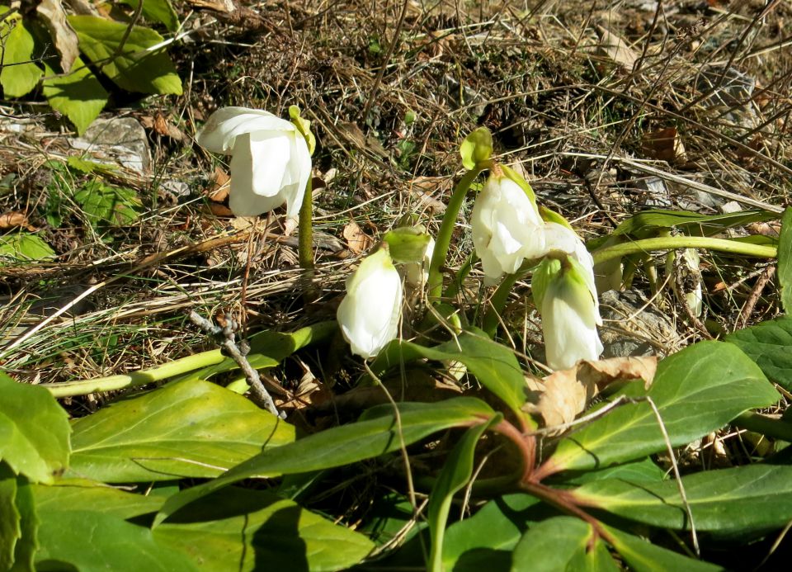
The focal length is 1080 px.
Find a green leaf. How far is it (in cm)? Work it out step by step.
Position in the image: (345, 444)
Endpoints: (159, 513), (486, 404)
Size in pixels = √((486 - 159)² + (513 - 404)²) = 345 px
Physical size ≈ 12.8 cm
Distance = focal length · physical size / size in pixels = 1080 · 12.8 / 345 = 40.1 cm
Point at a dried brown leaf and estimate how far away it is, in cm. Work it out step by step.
Position in the image: (584, 385)
Endpoints: (525, 407), (657, 359)
Size in pixels = √((657 - 525)² + (407 - 359)²) = 140 px
Physical size ≈ 6.0 cm
Distance = focal length · physical size / size in pixels = 1080 · 6.0 / 140 = 46.3 cm
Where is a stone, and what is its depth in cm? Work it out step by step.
Position in the image: (116, 143)
Endpoints: (69, 139), (150, 153)
Size in pixels = √((150 - 69)² + (153 - 139)²) = 82 px
Physical size ≈ 5.8 cm
Distance = focal length · physical size / size in pixels = 1080 · 5.8 / 82 = 76.4 cm
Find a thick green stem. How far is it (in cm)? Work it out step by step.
Position in the image: (136, 375)
Endpoints: (52, 394), (225, 357)
Size in pixels = √((225 - 52)² + (394 - 357)²) = 177 px
Physical size ≈ 8.1 cm
Distance = focal length · physical size / size in pixels = 1080 · 8.1 / 177 = 49.4 cm
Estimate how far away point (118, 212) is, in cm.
68.2
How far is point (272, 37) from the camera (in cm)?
82.1
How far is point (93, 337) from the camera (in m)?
0.56
